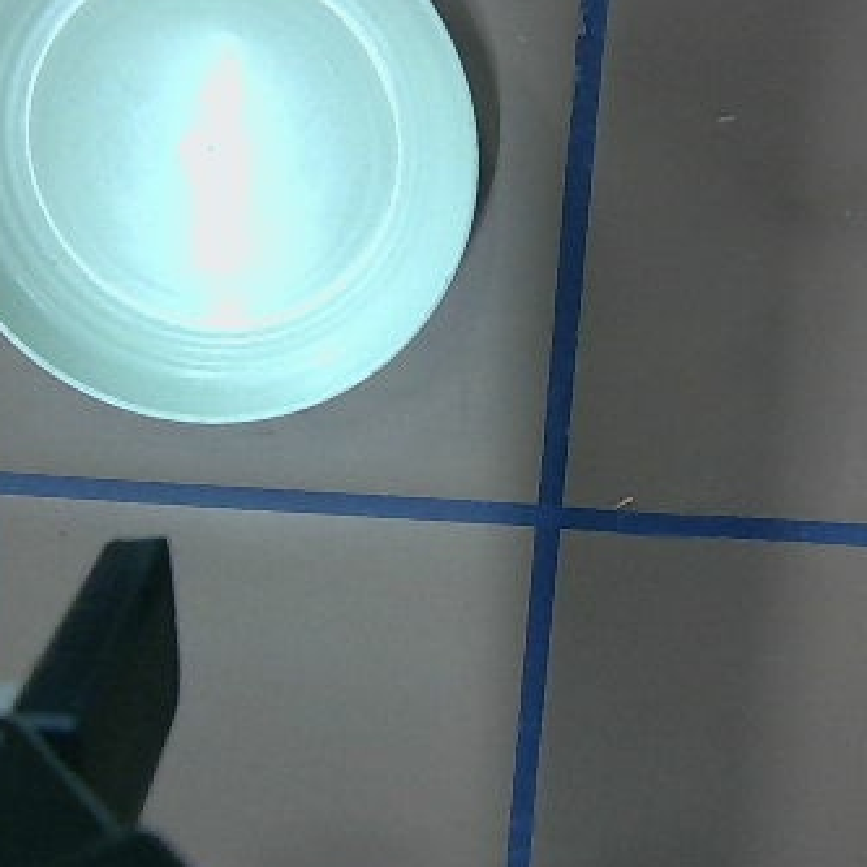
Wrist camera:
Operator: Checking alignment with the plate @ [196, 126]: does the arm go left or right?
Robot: Left.
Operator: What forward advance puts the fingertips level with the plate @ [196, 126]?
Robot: 29.7 centimetres.
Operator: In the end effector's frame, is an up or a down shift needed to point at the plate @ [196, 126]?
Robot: Up.
